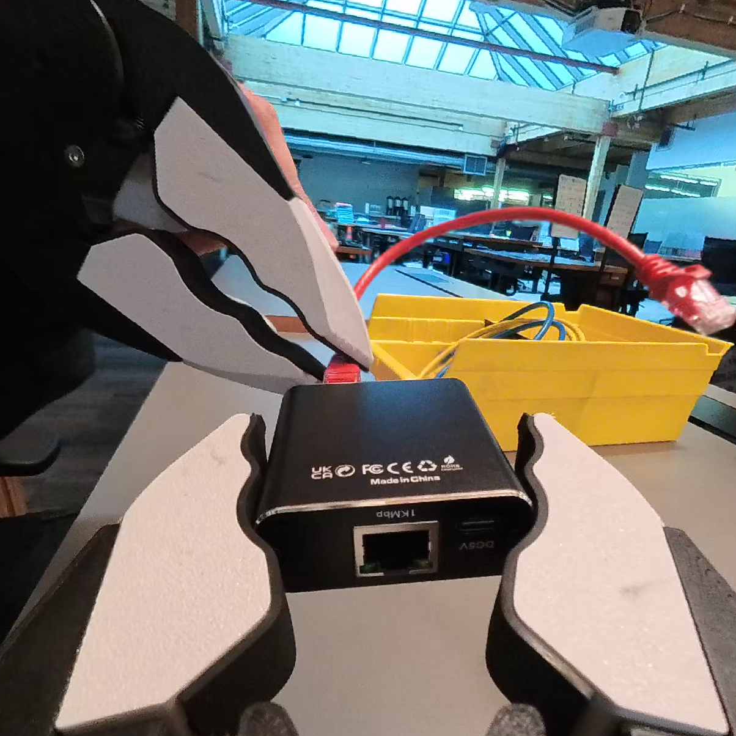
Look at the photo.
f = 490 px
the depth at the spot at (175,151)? 159mm.
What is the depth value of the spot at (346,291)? 167mm.
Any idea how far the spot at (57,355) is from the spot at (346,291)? 221mm.
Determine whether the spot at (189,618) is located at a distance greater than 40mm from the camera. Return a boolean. True
